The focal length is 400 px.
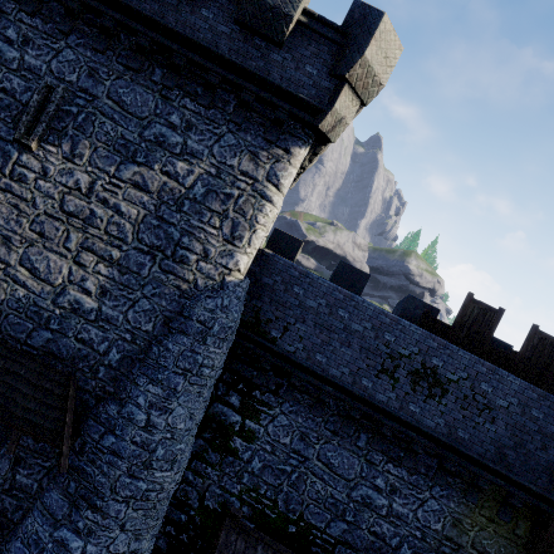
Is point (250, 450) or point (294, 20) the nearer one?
point (294, 20)

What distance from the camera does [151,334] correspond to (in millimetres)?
10785

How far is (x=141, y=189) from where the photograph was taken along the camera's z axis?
1040 cm

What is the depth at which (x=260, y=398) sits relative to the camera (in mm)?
12928

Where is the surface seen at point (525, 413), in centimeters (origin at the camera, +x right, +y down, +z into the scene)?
(699, 380, 1186)

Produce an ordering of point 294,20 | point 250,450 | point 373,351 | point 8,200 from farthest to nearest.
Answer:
point 250,450, point 373,351, point 8,200, point 294,20

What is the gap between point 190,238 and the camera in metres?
10.6

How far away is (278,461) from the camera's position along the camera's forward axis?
1291cm

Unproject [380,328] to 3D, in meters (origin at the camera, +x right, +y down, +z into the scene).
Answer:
(3.02, 1.47, 12.12)

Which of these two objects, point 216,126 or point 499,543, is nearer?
point 216,126

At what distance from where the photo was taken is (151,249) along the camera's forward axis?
416 inches

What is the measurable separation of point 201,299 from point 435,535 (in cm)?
983

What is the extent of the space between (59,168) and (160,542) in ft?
38.3

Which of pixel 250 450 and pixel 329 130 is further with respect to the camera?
pixel 250 450

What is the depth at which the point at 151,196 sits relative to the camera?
10.4 meters

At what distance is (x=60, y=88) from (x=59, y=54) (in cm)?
93

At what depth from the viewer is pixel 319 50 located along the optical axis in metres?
9.94

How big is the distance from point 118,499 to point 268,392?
15.9 feet

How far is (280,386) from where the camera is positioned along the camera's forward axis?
12.9 m

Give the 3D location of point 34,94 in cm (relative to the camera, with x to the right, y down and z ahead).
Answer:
(-625, -471, 984)

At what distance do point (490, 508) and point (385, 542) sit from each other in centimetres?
324

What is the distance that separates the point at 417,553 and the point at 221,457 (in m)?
6.39

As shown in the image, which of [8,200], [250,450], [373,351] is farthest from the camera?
[250,450]
